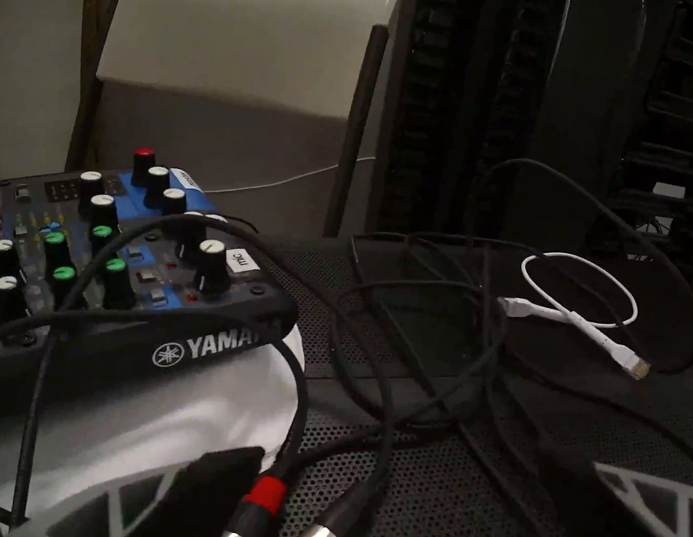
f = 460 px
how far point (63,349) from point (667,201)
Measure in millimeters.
Around 477 mm.

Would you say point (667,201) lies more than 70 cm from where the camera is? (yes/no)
No.

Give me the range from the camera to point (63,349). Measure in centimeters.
Around 14.8 cm.

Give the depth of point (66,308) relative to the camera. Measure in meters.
Around 0.148 m.

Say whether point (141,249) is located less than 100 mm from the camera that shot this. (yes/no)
No.

